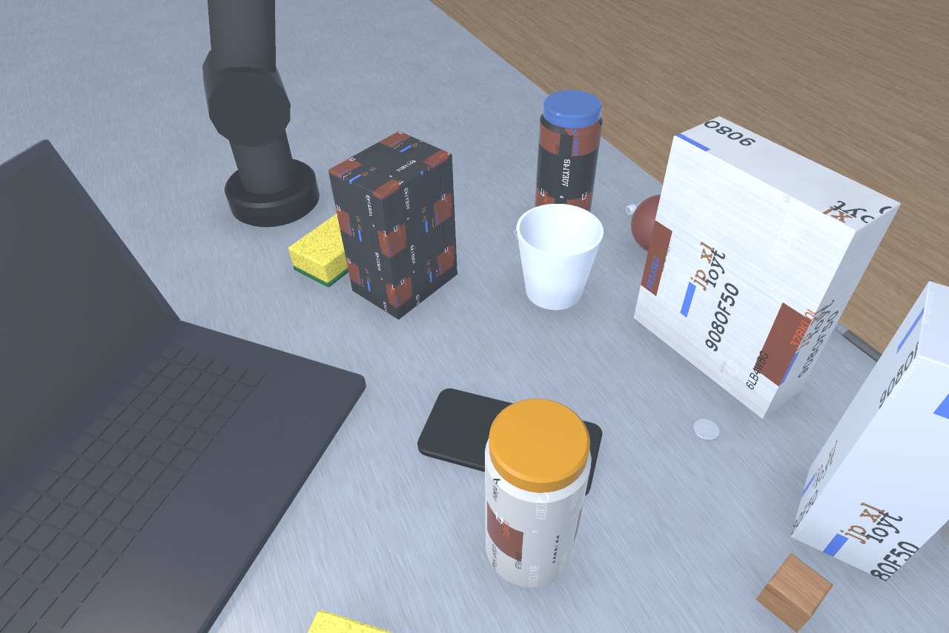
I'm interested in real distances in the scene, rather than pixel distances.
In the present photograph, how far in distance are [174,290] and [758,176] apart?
1.946 ft

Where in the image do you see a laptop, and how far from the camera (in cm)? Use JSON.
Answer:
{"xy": [133, 428], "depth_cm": 56.4}

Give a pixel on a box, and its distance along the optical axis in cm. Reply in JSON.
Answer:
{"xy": [887, 453], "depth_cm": 39.9}

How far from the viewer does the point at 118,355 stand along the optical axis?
60.3cm

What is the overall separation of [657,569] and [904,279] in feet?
5.05

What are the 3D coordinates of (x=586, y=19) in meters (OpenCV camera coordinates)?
(0.512, -1.353, 2.937)

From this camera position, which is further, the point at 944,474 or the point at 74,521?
the point at 74,521

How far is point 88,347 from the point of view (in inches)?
22.72

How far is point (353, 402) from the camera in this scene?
58.6cm

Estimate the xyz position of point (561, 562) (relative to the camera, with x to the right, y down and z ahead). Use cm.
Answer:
(6.1, 17.2, 45.1)

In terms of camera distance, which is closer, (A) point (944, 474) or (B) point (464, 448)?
(A) point (944, 474)

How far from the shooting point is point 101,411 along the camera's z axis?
0.58 m

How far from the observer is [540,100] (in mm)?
1017

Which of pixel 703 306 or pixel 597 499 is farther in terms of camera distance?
pixel 703 306

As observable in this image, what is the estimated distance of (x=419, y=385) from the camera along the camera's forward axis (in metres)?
0.61

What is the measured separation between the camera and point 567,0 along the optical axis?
10.227ft

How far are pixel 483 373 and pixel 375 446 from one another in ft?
0.41

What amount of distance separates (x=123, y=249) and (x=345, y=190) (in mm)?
216

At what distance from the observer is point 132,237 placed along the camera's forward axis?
78.0cm
